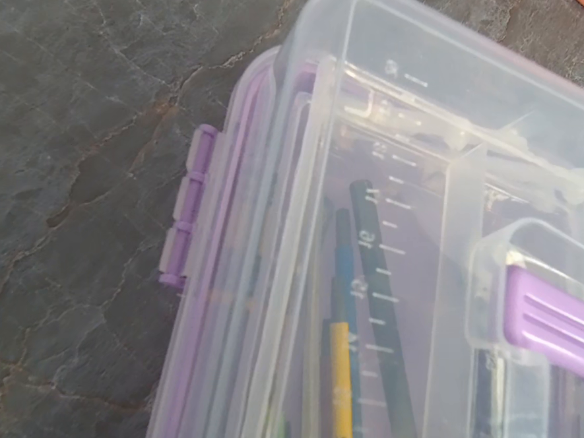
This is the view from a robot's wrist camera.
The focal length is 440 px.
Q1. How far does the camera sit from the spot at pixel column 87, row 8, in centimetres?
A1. Somewhere near 22 cm.

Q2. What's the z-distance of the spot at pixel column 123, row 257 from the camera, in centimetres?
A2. About 20 cm.

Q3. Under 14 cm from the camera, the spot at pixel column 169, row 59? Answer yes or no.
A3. No

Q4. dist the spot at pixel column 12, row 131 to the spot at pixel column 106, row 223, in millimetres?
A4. I'd say 50 mm.

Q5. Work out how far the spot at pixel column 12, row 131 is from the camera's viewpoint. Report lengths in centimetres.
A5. Close to 20 cm.

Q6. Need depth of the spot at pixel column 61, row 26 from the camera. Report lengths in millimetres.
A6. Looks like 214 mm.

